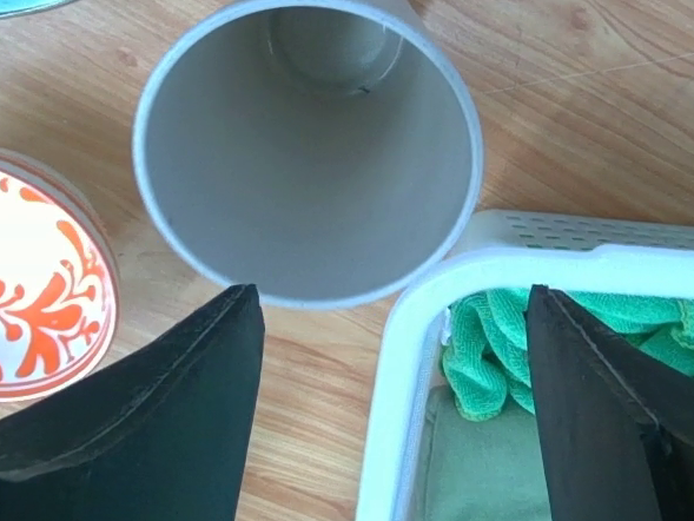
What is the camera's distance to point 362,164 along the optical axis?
273 millimetres

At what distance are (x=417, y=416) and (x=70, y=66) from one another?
0.20m

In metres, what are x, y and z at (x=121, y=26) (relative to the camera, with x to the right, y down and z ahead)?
(-0.089, -0.093, 0.302)

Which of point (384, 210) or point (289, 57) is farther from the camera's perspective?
point (289, 57)

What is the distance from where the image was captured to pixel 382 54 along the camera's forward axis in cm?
30.4

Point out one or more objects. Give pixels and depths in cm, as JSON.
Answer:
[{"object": "cup", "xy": [306, 133], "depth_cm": 29.2}]

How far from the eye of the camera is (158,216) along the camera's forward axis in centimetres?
19.9

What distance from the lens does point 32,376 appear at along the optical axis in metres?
0.34

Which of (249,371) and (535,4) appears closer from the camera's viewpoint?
(249,371)

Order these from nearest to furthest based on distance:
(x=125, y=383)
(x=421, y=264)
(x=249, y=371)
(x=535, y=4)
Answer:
1. (x=125, y=383)
2. (x=249, y=371)
3. (x=421, y=264)
4. (x=535, y=4)

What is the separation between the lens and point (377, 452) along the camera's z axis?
0.917ft

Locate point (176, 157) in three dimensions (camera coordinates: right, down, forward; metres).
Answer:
(-0.047, -0.029, 0.211)

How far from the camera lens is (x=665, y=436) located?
0.07m

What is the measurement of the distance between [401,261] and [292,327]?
0.17 meters

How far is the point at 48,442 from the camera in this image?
7.5 centimetres

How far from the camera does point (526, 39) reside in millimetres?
299

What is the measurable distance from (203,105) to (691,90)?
20.5cm

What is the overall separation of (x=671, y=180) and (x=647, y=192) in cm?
1.1
